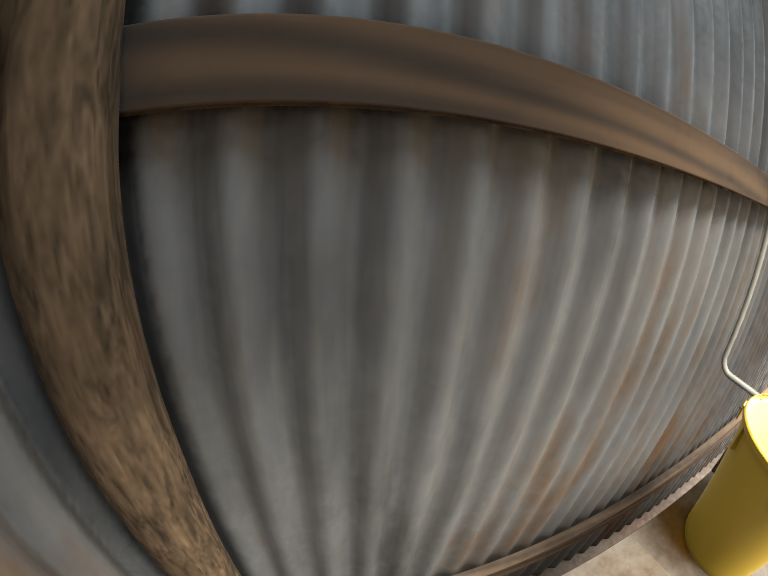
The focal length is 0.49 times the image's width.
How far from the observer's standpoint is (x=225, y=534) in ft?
1.50

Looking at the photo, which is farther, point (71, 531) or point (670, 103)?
point (670, 103)

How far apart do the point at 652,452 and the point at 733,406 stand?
2.561 feet

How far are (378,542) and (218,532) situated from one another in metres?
0.28

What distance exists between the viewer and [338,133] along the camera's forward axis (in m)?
0.30

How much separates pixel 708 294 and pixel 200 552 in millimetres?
1008

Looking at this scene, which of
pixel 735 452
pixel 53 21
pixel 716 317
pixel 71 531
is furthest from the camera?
pixel 716 317

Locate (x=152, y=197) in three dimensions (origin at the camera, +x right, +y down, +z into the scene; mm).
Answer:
(-195, -76, 268)

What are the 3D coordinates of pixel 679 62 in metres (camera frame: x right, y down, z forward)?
(0.442, -0.337, 0.363)

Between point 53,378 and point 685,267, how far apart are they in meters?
0.88

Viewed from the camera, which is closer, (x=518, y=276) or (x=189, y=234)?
(x=189, y=234)

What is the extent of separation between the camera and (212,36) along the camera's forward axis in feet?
0.67

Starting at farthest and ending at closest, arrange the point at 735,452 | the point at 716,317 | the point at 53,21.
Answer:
the point at 716,317
the point at 735,452
the point at 53,21

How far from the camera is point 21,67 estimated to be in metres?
0.11

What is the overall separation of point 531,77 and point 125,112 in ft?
1.09

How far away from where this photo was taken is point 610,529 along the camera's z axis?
1.06 m

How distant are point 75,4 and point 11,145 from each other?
0.09m

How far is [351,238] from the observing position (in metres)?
0.35

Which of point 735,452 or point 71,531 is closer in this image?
point 71,531

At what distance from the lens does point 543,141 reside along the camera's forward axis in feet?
1.14

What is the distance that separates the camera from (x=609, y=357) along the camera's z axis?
0.53 meters

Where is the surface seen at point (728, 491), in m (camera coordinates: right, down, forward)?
(0.547, 0.323, 0.349)

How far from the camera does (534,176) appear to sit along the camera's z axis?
36.0 cm
